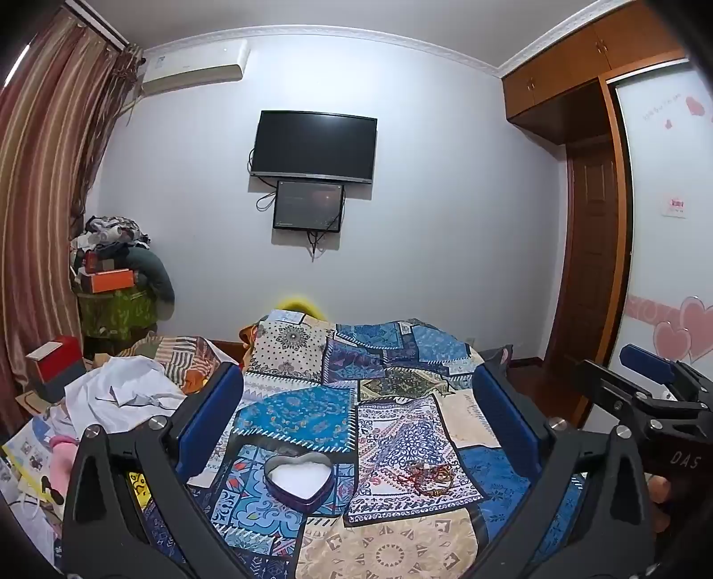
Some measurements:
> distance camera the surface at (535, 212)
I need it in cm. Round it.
182 centimetres
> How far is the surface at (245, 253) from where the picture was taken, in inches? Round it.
63 inches
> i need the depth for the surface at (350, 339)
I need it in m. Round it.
0.97 metres
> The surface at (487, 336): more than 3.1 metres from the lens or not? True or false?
false
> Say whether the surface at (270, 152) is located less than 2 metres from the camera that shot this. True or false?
true
